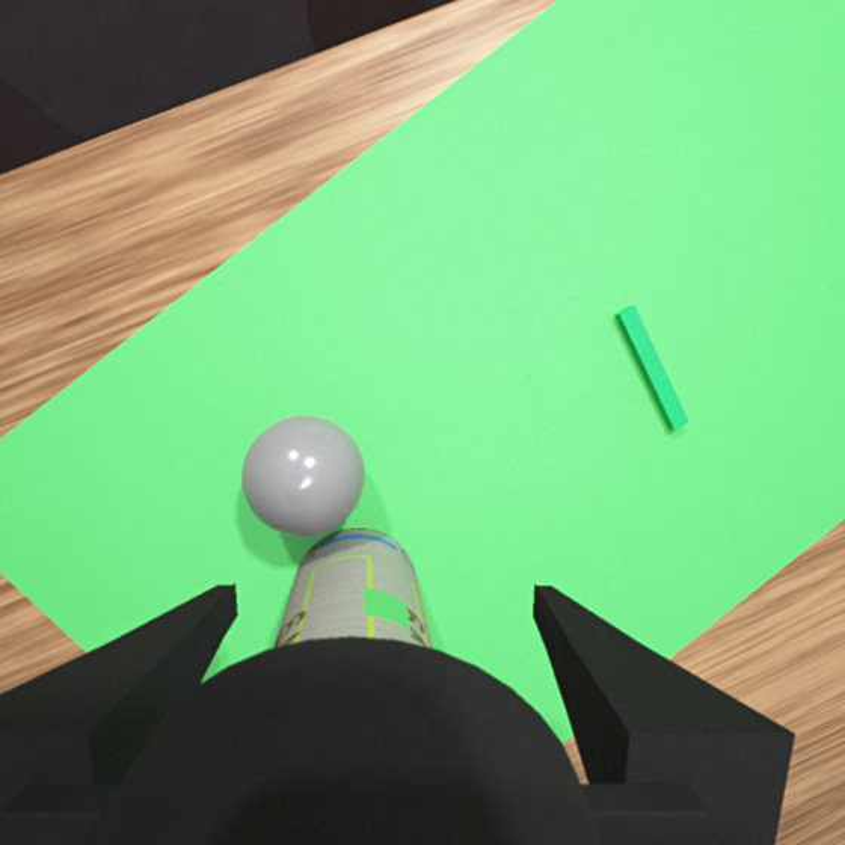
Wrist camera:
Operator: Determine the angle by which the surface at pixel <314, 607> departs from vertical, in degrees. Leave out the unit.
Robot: 0
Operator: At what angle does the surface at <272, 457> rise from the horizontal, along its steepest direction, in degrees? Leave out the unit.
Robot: 38
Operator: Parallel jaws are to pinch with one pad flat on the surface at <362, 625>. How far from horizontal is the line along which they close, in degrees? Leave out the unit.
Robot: 0
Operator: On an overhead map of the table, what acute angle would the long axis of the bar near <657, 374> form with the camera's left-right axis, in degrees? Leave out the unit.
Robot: 60
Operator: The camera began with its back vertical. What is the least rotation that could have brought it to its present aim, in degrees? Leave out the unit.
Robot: 79
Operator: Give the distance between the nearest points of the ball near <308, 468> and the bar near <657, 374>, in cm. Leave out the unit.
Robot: 15.4
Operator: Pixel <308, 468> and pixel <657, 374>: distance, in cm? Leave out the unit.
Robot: 19.3
